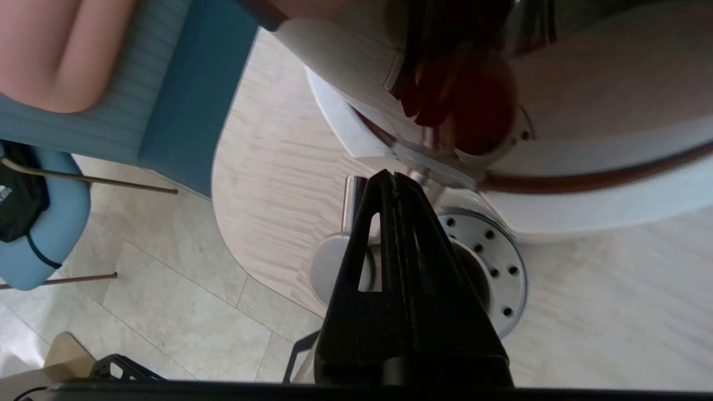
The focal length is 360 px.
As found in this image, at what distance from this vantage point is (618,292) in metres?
0.295

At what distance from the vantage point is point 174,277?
4.873 ft

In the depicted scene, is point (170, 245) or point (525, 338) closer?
point (525, 338)

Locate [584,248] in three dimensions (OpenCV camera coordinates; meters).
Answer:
(0.196, 0.041, 0.307)

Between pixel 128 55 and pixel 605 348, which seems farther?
pixel 128 55

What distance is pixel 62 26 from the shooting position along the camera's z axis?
0.759m

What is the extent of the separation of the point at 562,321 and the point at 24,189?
1.456 meters

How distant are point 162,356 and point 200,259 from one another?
0.448 metres

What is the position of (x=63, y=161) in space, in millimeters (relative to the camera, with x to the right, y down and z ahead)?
(-922, -126, 1122)

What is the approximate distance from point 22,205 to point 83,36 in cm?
68.3

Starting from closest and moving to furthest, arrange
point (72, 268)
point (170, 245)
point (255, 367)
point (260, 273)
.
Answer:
point (260, 273) < point (255, 367) < point (170, 245) < point (72, 268)

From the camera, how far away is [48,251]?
117.8cm

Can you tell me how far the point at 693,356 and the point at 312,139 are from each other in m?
0.399

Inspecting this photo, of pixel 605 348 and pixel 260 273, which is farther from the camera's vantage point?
pixel 260 273

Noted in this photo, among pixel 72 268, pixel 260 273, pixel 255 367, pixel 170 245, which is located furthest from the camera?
pixel 72 268

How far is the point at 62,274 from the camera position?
179.6 centimetres

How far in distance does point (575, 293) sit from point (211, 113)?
87.2 cm

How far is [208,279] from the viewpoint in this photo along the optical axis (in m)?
1.414

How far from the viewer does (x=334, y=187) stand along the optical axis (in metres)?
0.414

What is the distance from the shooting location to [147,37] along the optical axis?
950mm

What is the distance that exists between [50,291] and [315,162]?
2.119 m

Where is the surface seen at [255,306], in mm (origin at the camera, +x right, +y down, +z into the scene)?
(-371, 384, 1316)

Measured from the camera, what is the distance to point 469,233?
0.299 meters
